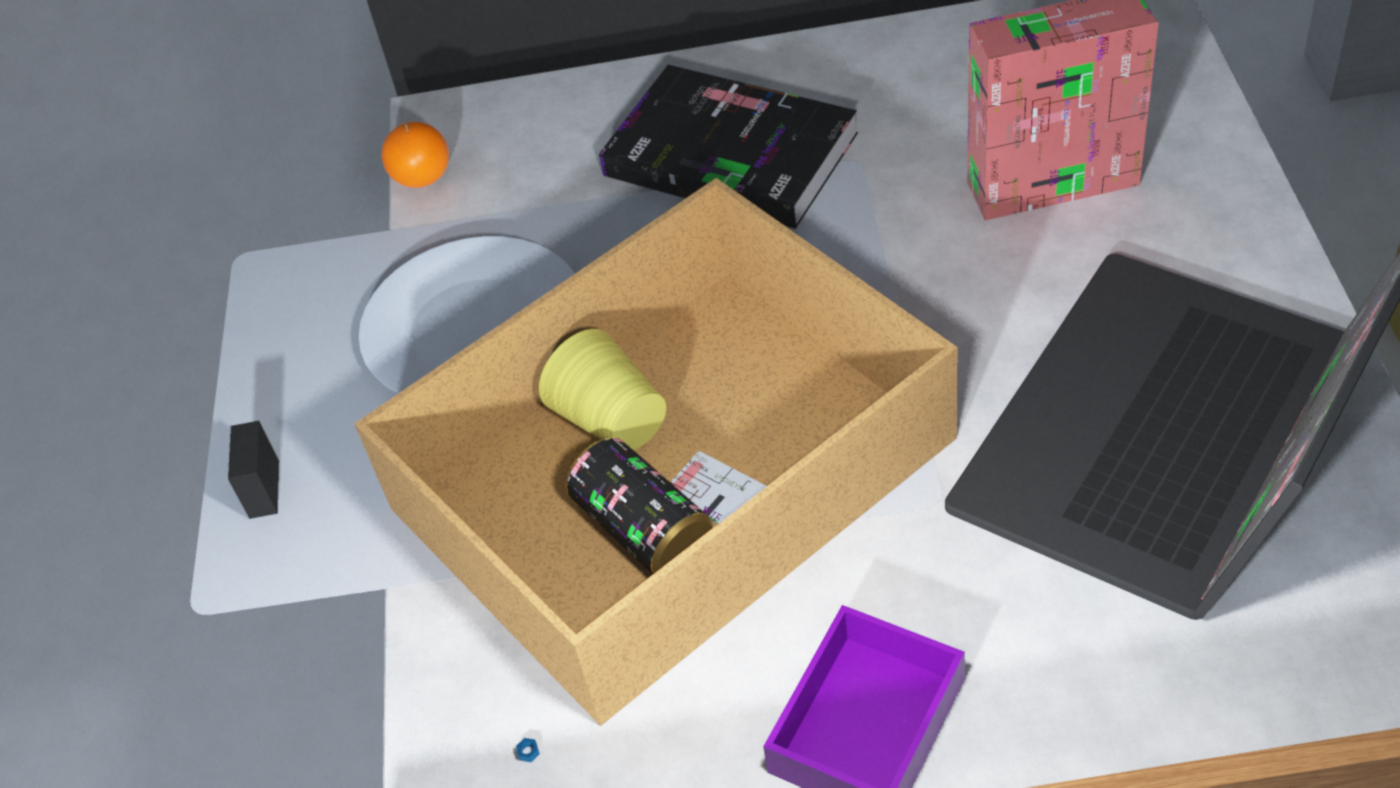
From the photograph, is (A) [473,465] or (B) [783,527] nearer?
(B) [783,527]

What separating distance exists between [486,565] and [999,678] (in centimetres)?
40.8

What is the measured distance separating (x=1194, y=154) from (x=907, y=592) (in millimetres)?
585

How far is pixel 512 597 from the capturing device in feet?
4.213

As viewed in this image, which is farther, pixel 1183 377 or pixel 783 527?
pixel 1183 377

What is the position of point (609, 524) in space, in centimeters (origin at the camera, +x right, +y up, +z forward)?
(-7.5, -10.8, 137.4)

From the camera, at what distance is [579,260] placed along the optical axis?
5.388 ft

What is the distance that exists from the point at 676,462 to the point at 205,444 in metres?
1.518

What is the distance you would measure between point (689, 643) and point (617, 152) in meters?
0.581

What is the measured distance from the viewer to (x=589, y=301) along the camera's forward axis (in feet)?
4.868

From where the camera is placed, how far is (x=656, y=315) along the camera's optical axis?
5.121 ft

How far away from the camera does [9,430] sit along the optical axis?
9.266 ft

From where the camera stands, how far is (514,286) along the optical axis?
1624 millimetres

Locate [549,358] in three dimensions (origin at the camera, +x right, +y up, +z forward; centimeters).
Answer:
(-13.1, 3.1, 145.2)

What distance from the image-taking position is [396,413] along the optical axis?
1.395 meters

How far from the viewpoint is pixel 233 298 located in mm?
1664

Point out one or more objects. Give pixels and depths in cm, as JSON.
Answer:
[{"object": "book", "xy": [730, 142], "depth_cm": 168.4}, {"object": "can", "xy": [635, 503], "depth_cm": 135.7}]

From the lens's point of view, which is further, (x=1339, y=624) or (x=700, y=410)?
(x=700, y=410)
